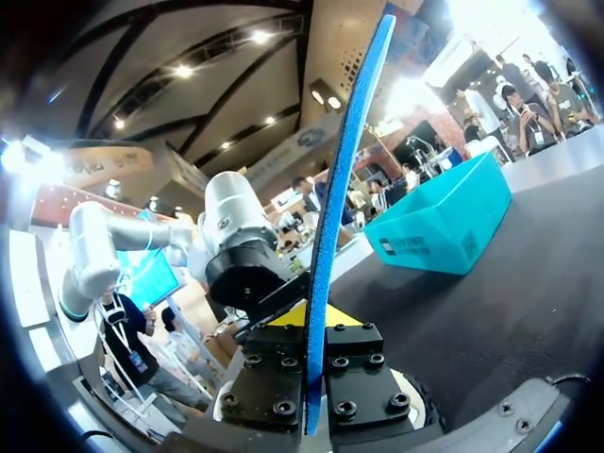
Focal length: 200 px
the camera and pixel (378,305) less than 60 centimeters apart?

Yes

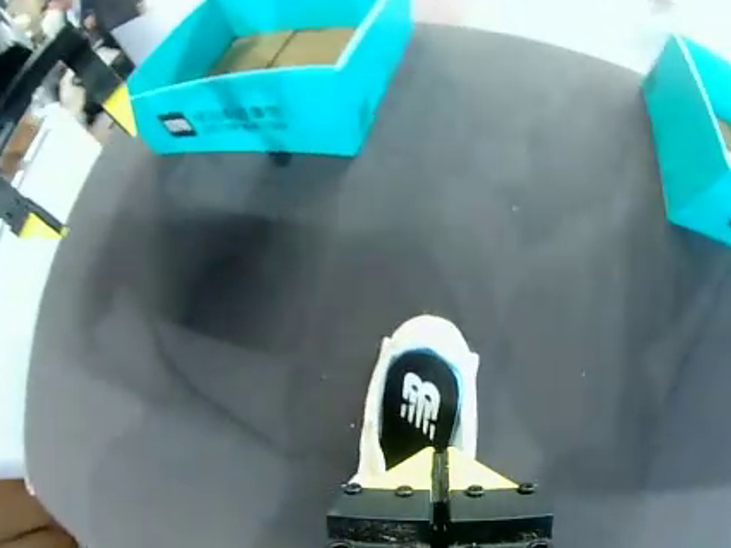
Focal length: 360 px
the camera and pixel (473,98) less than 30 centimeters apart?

No

